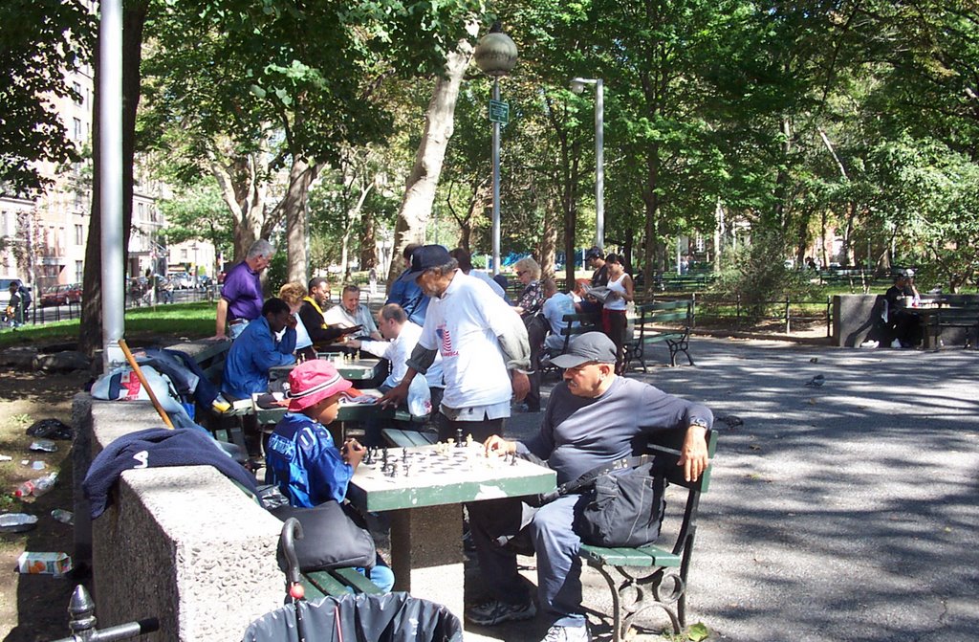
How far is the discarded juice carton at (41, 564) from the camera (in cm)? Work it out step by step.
Opposite edges: (17, 563), (72, 564)
Actual size ≈ 32.8 cm
Size in pixels = √((72 − 17)² + (564 − 563)²) = 55 px
Focal length ≈ 960 px
Depth = focal length × actual size / size in pixels = 960 × 32.8 / 55 = 572.5 cm
